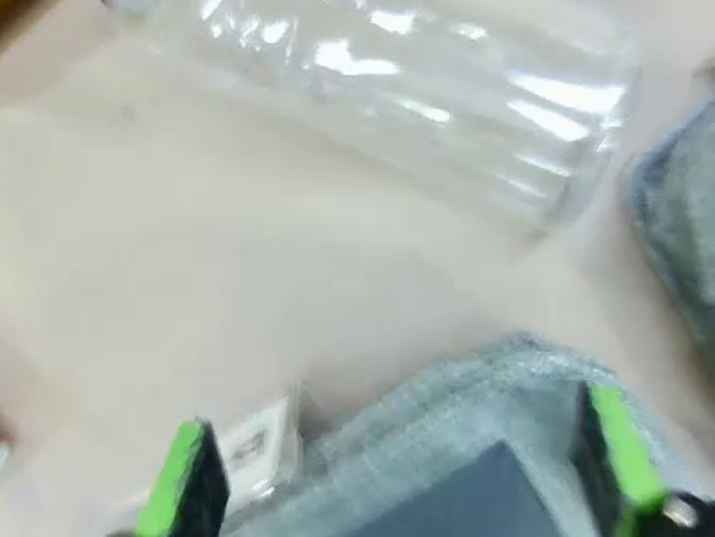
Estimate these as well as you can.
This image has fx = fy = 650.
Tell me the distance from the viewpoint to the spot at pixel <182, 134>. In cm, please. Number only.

28.4

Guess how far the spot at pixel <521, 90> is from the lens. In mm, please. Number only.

270

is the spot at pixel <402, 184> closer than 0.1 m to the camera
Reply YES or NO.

NO

